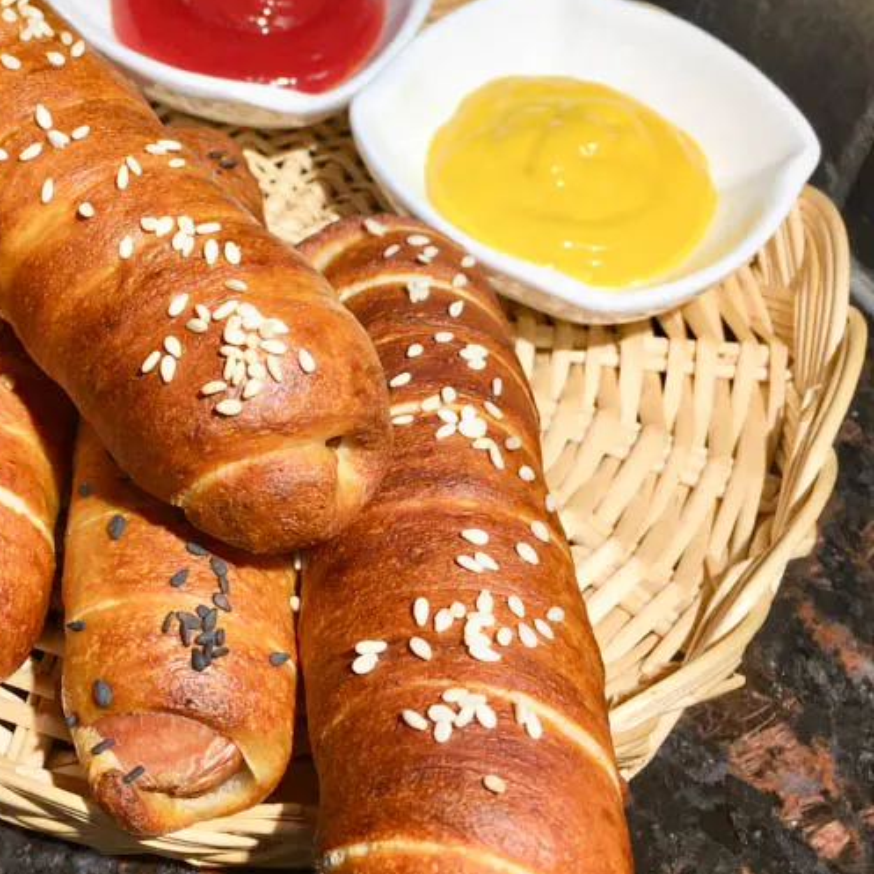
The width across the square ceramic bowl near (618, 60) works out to 9 centimetres.
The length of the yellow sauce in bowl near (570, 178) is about 6 centimetres.
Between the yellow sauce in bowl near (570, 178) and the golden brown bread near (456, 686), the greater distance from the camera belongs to the yellow sauce in bowl.
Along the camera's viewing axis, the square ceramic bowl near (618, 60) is 51 centimetres out.
